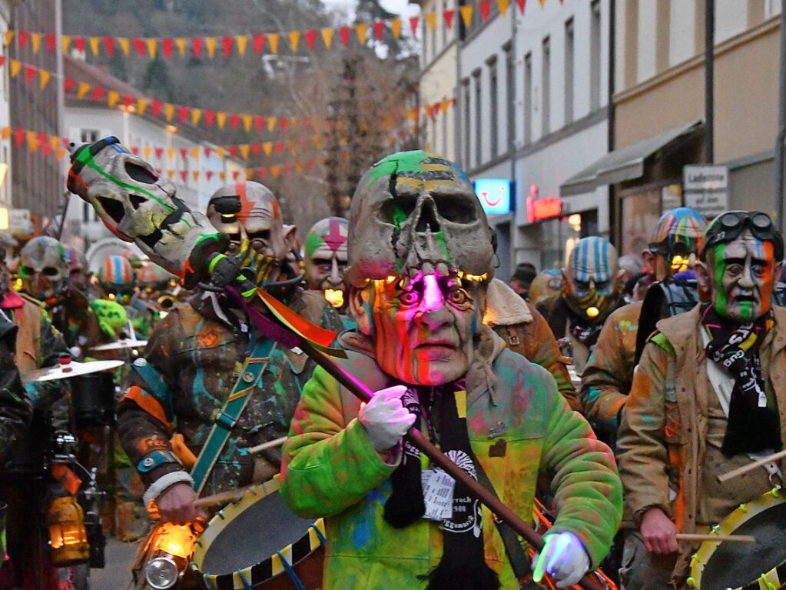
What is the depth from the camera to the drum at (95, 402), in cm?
746.1
